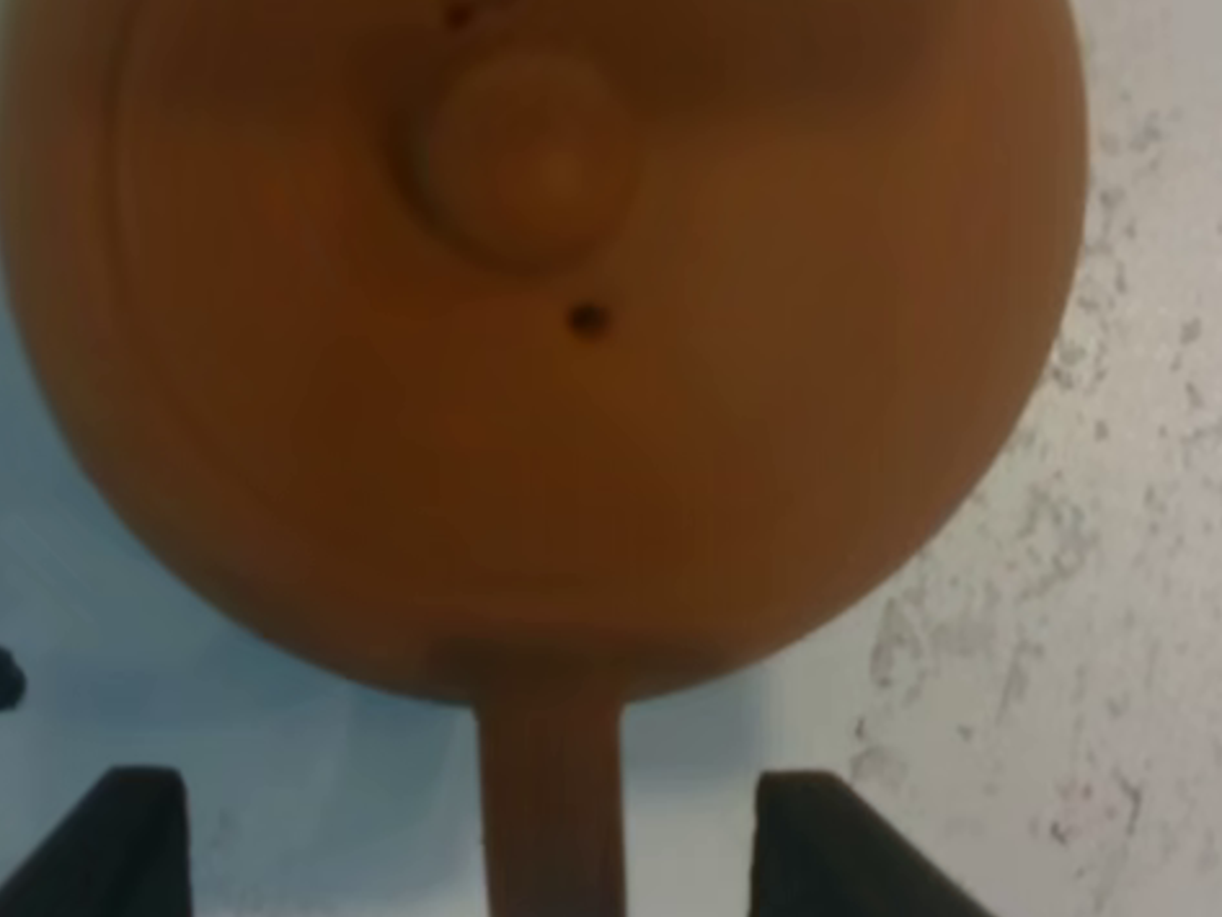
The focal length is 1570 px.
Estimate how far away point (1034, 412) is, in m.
0.174
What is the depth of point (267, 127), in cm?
10.7
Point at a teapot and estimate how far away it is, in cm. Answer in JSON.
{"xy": [530, 226], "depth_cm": 10.3}
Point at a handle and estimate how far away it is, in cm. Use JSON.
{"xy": [551, 848], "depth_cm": 12.1}
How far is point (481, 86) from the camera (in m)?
0.102
